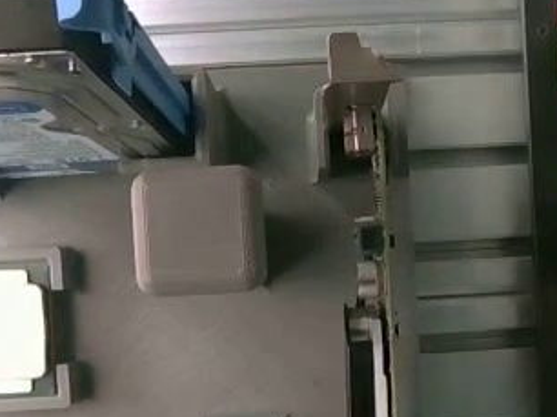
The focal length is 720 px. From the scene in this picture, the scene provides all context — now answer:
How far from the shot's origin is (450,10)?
315 mm

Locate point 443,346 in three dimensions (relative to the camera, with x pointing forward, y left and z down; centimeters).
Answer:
(30.3, -7.2, 6.0)

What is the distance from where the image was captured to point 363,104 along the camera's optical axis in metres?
0.22

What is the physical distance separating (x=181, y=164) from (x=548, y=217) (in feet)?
0.49

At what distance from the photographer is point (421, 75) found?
1.028 ft

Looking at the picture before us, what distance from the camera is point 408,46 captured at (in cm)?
31.4

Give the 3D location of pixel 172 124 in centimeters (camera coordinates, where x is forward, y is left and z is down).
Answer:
(25.0, 3.5, -2.8)

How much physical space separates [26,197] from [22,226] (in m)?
0.01

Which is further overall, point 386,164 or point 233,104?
point 233,104

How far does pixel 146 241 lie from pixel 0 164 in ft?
0.43

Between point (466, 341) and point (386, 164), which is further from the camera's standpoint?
point (466, 341)

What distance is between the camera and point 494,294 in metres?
0.30

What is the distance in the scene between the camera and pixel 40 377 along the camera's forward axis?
29.0 centimetres

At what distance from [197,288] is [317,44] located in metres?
0.18

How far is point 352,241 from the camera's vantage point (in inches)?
11.93

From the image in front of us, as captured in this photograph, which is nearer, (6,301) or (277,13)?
(6,301)

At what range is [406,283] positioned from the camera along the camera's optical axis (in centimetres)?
30.1
